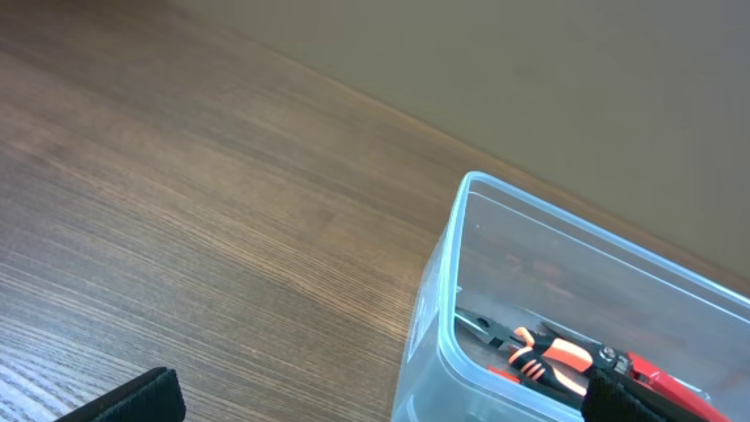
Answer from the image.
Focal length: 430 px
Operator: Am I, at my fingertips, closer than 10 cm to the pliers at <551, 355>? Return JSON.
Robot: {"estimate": false}
